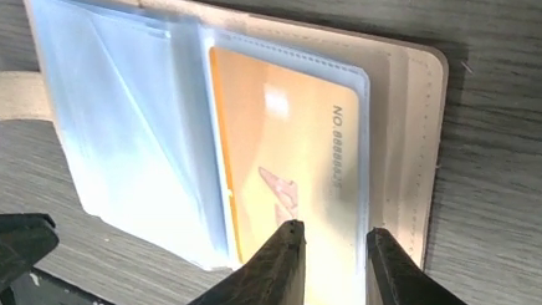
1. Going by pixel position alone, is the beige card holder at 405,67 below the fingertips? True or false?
false
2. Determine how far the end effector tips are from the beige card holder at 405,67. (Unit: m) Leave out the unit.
0.050
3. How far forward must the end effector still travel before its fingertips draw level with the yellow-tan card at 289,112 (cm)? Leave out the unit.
2.9
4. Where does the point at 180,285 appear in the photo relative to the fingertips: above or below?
below
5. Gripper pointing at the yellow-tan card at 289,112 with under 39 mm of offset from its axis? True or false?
true
